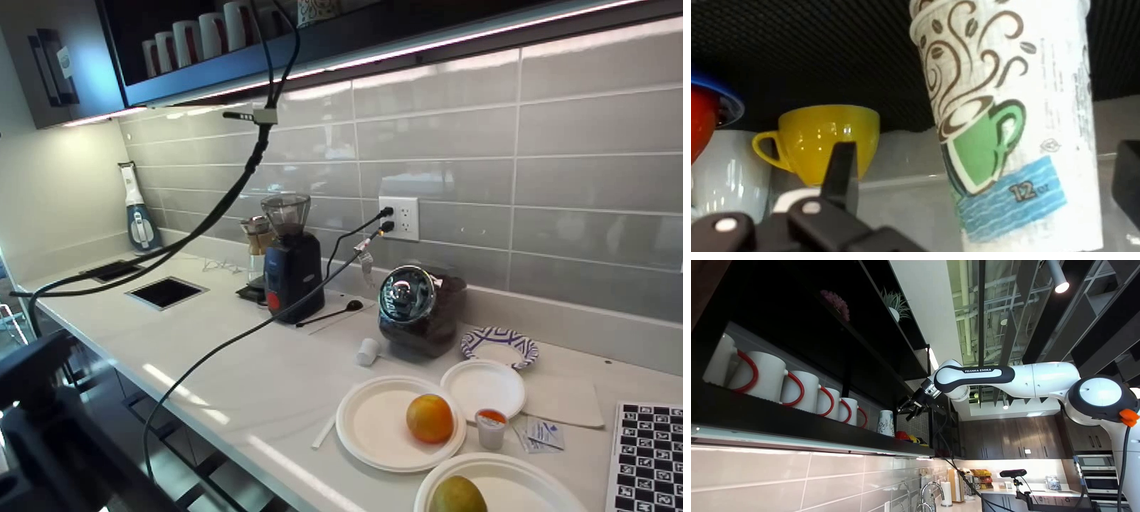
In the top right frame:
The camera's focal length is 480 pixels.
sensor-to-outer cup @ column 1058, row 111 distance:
20 centimeters
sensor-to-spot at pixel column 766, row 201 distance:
52 centimeters
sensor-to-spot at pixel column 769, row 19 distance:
24 centimeters
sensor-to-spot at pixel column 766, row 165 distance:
48 centimeters
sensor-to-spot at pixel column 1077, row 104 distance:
20 centimeters
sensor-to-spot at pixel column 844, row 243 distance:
10 centimeters
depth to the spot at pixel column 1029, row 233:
20 centimeters
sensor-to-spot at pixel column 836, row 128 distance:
40 centimeters
